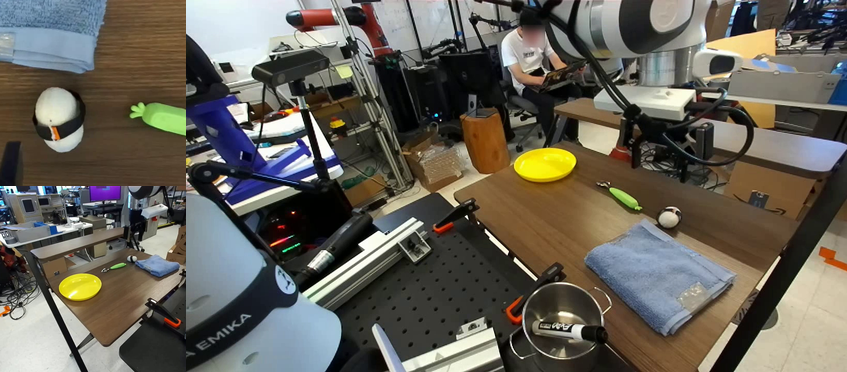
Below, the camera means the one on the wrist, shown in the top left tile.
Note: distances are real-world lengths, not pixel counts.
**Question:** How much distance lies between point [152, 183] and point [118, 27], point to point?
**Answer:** 14.6 cm

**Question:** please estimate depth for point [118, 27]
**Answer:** 25.8 cm

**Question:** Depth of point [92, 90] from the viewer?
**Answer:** 27.1 cm

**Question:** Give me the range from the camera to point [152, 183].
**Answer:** 29.9 cm

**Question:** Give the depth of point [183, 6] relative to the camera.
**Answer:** 25.6 cm

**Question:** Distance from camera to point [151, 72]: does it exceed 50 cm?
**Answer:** No

